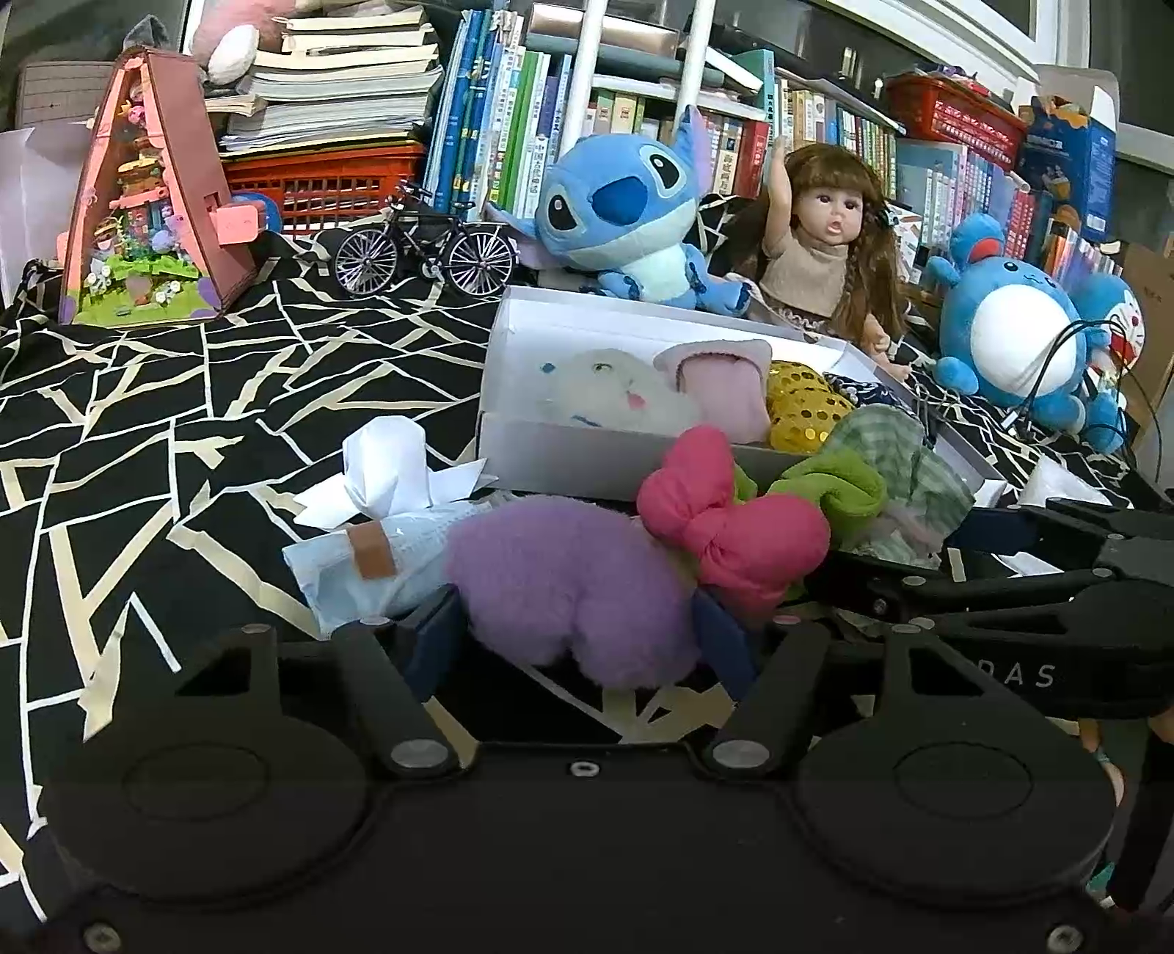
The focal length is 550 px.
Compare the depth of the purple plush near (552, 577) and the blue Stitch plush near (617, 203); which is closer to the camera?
The purple plush
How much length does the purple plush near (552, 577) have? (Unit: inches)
Approx. 2.6 inches
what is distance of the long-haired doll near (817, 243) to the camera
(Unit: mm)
Approx. 488 millimeters
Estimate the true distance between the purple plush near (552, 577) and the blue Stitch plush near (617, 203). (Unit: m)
Approx. 0.377 meters
